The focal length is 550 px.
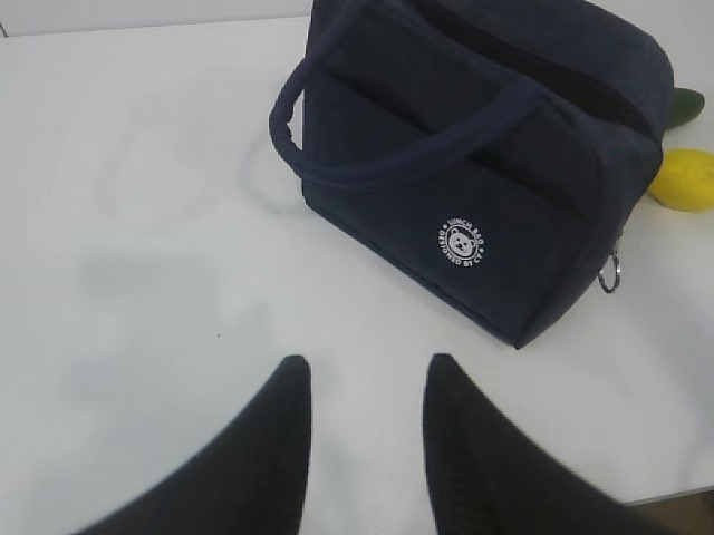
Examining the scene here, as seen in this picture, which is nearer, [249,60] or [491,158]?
[491,158]

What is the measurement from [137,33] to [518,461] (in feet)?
2.25

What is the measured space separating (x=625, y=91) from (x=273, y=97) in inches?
14.27

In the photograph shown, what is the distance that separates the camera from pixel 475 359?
40.9cm

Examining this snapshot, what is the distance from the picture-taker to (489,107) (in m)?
0.30

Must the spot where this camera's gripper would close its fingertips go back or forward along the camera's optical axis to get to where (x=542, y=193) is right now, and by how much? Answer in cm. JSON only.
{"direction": "forward", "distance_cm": 19.7}

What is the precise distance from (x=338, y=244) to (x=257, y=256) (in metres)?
0.07

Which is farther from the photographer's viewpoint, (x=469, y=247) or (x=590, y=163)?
(x=469, y=247)

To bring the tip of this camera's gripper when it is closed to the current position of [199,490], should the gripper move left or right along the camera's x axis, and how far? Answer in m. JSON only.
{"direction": "left", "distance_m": 0.023}

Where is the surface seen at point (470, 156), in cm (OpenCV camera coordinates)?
(6.8, -5.6, 33.0)

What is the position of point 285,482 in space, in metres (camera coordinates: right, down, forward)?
(-0.011, 0.037, 0.088)

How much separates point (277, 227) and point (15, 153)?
0.883 feet

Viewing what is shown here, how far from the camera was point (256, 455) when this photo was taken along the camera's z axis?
0.08 meters

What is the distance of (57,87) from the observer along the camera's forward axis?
0.58 m

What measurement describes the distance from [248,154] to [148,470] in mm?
293

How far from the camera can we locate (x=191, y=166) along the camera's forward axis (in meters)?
0.52

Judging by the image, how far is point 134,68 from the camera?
0.60 m

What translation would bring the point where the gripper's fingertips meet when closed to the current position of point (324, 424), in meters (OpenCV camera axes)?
(-0.025, 0.086, 0.260)

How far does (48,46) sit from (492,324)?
572 millimetres

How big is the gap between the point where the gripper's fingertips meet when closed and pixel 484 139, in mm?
218

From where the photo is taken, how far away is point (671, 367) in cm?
40.9

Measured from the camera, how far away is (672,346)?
0.42 metres

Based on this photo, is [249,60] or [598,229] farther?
[249,60]

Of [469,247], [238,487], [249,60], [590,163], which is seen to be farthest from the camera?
[249,60]

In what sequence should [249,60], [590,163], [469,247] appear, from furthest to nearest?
[249,60] → [469,247] → [590,163]

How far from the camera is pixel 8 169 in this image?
20.22 inches

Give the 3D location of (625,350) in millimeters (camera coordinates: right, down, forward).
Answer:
(202, 76, 417)
